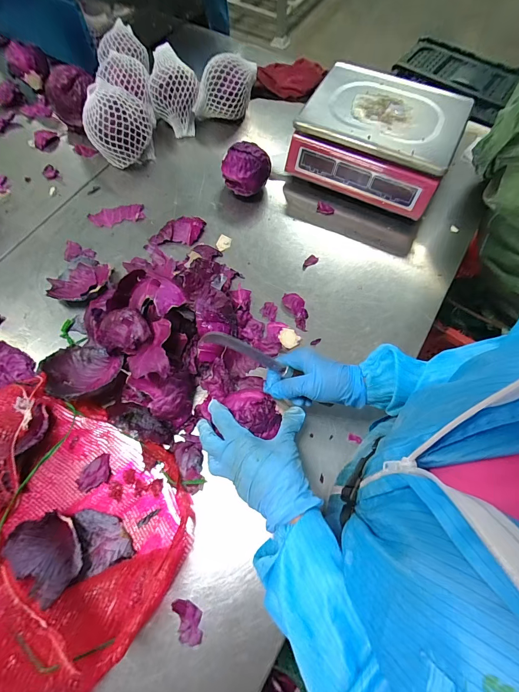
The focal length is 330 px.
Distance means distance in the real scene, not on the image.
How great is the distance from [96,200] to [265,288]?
0.412 m

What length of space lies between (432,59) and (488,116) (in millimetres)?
372

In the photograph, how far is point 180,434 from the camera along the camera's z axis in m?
0.502

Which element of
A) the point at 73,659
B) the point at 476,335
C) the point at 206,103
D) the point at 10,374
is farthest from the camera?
the point at 476,335

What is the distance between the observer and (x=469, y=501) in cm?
16.5

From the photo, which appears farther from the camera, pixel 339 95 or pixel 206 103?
pixel 206 103

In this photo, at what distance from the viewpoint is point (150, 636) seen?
1.331ft

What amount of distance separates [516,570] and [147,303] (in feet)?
1.584

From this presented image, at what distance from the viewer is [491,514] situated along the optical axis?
0.154 metres

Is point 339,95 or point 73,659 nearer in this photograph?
point 73,659

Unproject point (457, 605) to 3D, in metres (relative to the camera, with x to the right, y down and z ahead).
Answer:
(0.089, 0.117, 0.149)

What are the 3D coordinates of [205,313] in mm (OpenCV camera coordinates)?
(-86, -52, 521)

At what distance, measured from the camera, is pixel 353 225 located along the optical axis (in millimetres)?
713

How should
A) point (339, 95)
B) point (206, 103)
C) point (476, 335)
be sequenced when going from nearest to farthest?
1. point (339, 95)
2. point (206, 103)
3. point (476, 335)

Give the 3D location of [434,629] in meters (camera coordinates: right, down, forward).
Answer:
(0.082, 0.133, 0.155)

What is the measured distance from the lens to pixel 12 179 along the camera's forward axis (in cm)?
70.2

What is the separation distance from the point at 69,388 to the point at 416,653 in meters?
0.525

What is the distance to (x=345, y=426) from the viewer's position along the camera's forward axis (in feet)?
1.673

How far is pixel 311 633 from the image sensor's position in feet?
0.900

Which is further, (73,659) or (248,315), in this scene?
(248,315)

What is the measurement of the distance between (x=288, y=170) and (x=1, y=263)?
23.40 inches

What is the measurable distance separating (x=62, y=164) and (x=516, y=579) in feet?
3.092

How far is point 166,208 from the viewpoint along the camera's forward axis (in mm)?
682
